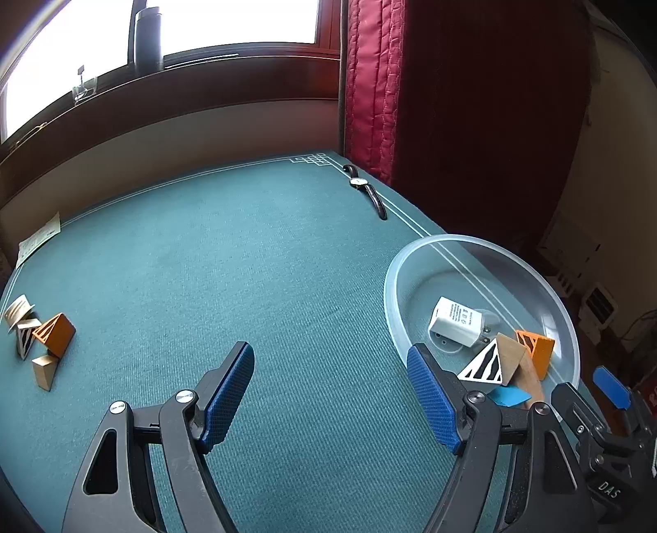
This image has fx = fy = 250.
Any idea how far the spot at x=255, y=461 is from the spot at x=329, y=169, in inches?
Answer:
It comes to 18.2 in.
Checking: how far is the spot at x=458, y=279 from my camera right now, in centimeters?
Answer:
I'd say 26.2 cm.
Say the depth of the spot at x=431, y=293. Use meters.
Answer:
I'd say 0.243 m.
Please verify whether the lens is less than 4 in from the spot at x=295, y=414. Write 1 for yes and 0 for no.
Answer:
0
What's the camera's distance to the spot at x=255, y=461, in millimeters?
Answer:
Looks like 126 mm.
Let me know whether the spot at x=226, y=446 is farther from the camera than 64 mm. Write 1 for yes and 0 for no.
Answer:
1
